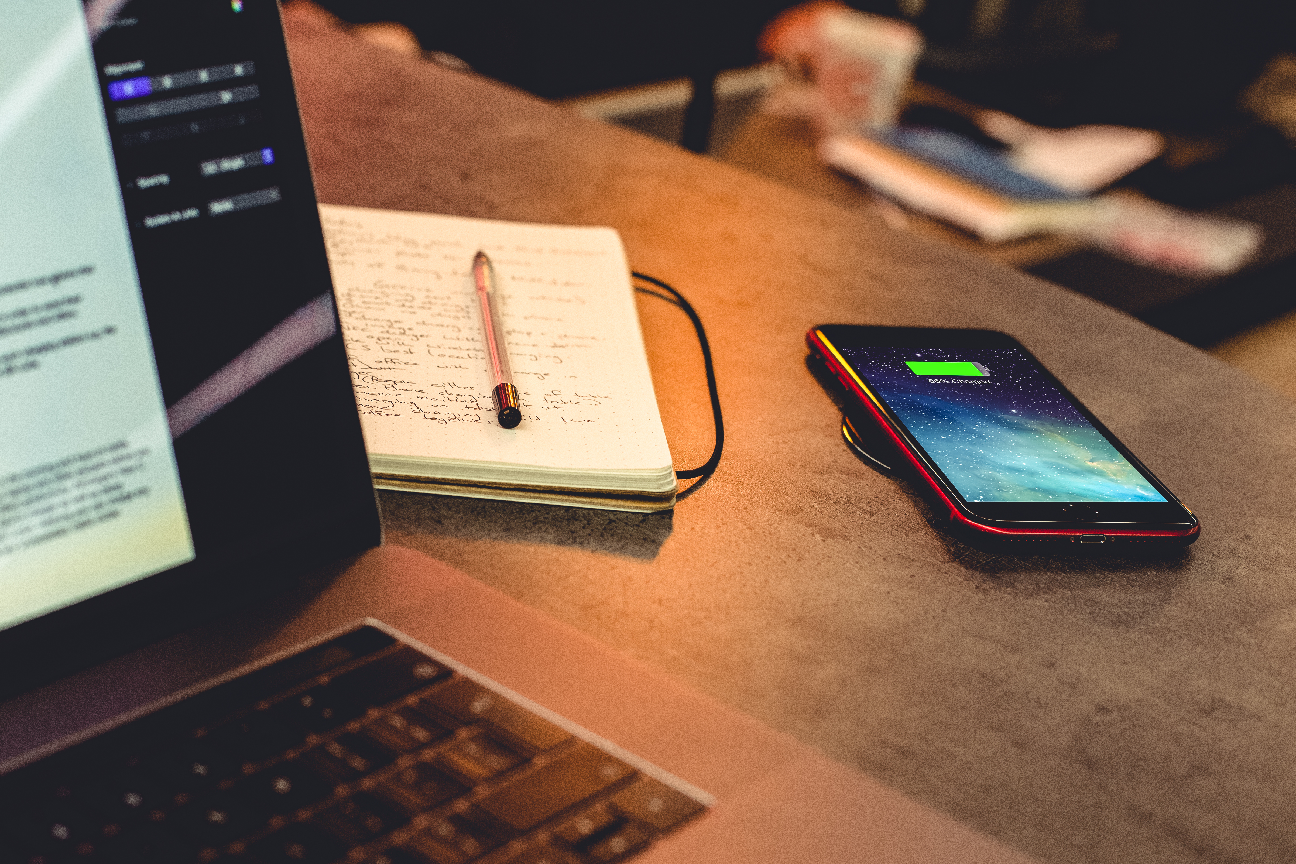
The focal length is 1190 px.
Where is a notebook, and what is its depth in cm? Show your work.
Position in the image: (543, 345)
Endpoints: (320, 215), (673, 487)
Span in pixels = sqrt((673 - 320)^2 + (487 - 215)^2) = 446 px
Real span: about 14.4 cm
Distance from the camera = focal length * real span / span in pixels = 1190 * 14.4 / 446 = 38.4 cm
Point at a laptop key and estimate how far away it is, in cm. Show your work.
Position in the image: (555, 787)
Endpoints: (490, 814), (620, 761)
Span in pixels = sqrt((620 - 490)^2 + (814 - 761)^2) = 140 px
Real span: about 3.2 cm
Distance from the camera = focal length * real span / span in pixels = 1190 * 3.2 / 140 = 27.2 cm
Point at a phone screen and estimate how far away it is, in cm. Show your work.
Position in the image: (998, 426)
Endpoints: (840, 349), (1159, 501)
Span in pixels = sqrt((1159 - 840)^2 + (501 - 349)^2) = 353 px
Real span: about 11.4 cm
Distance from the camera = focal length * real span / span in pixels = 1190 * 11.4 / 353 = 38.4 cm
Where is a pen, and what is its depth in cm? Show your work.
Position in the image: (495, 345)
Endpoints: (478, 250), (511, 428)
Span in pixels = sqrt((511 - 478)^2 + (428 - 250)^2) = 181 px
Real span: about 5.7 cm
Distance from the camera = focal length * real span / span in pixels = 1190 * 5.7 / 181 = 37.5 cm
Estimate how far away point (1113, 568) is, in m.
0.36
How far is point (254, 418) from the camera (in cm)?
29.5
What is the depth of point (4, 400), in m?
0.26
